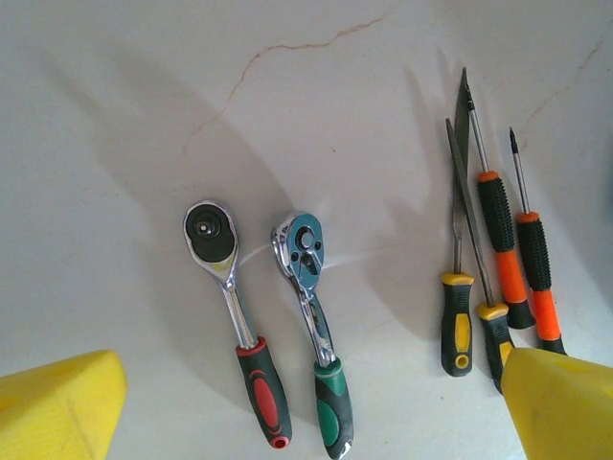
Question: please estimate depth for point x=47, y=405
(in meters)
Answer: 0.069

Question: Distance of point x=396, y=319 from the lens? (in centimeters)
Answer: 22.5

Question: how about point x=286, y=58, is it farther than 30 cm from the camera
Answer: No

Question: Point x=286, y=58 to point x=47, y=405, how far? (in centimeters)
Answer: 18.0

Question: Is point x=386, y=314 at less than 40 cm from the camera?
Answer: Yes

